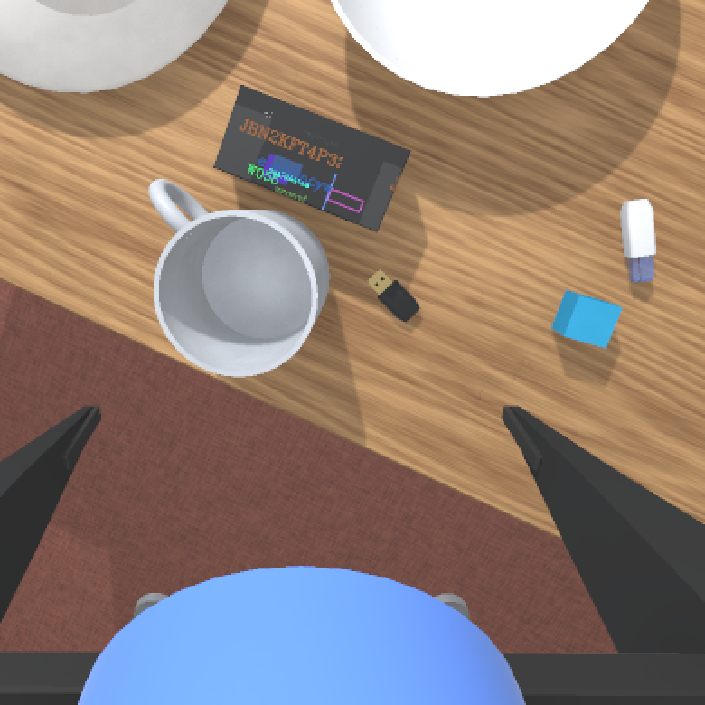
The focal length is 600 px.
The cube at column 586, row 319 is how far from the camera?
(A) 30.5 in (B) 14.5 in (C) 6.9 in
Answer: (B)
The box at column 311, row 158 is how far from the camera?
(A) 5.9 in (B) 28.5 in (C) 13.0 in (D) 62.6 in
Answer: (C)
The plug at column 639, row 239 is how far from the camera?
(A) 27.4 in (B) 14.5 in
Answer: (B)
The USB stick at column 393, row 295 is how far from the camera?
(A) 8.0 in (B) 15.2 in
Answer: (B)
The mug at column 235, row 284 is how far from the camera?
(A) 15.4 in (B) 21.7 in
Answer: (A)
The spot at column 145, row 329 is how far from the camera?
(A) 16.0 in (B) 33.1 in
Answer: (A)
